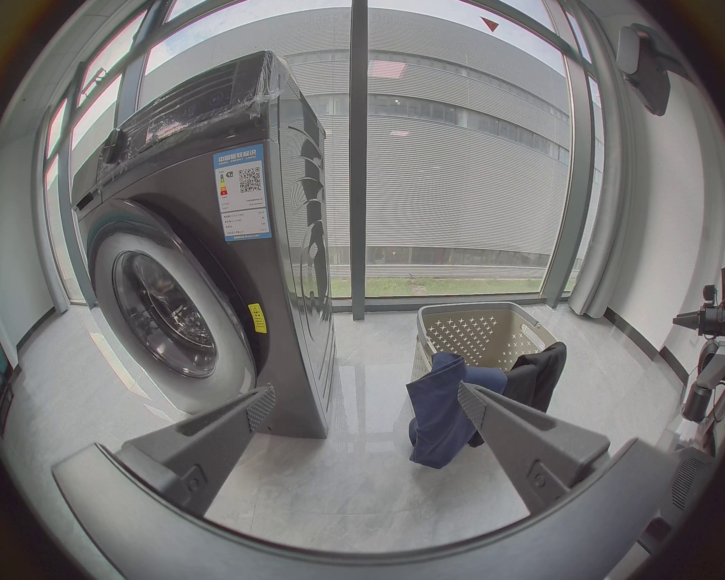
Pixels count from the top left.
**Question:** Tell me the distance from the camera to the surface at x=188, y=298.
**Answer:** 23.1cm.

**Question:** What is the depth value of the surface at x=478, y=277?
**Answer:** 116.8cm.

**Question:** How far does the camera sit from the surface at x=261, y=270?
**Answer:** 24.0cm.

